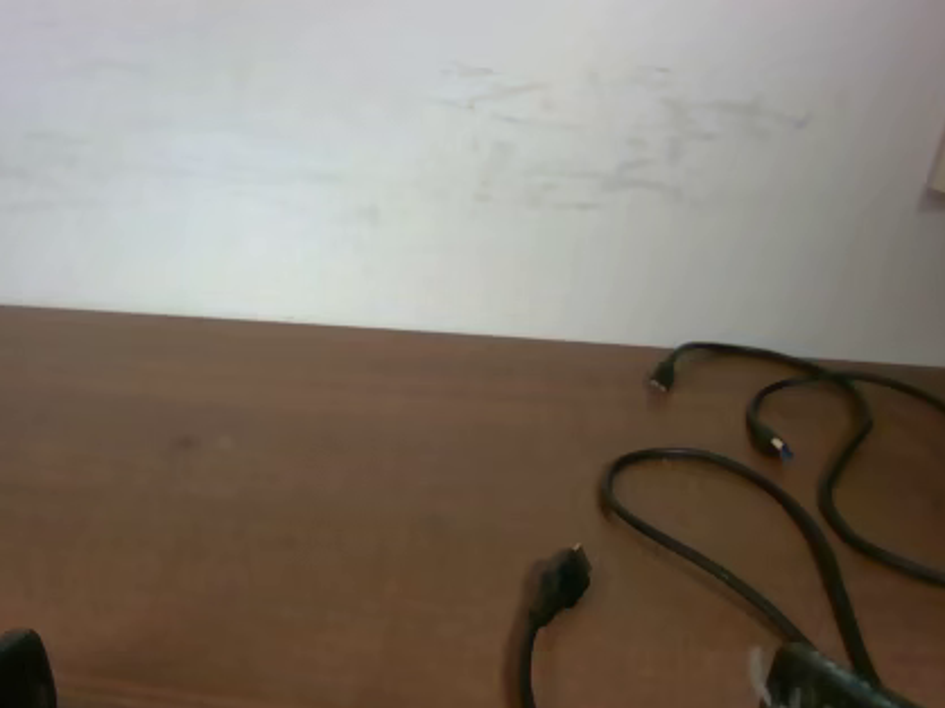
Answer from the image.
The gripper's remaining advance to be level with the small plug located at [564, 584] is 9 inches.
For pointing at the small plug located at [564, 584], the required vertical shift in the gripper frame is down.
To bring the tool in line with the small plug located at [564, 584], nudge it right.
